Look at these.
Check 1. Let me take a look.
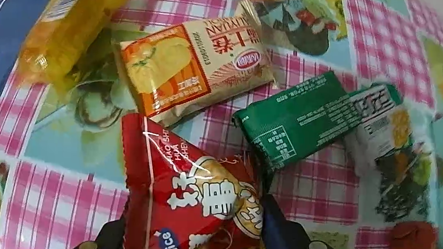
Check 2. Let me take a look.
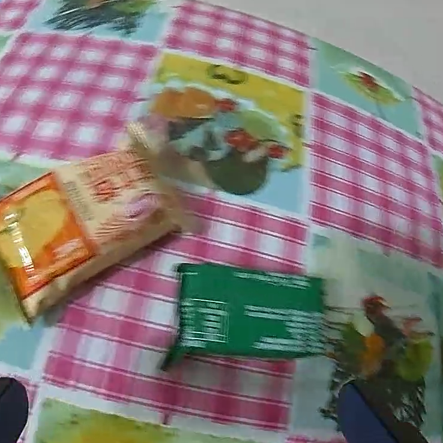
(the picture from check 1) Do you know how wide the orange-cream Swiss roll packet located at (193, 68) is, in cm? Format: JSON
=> {"estimate_cm": 5}
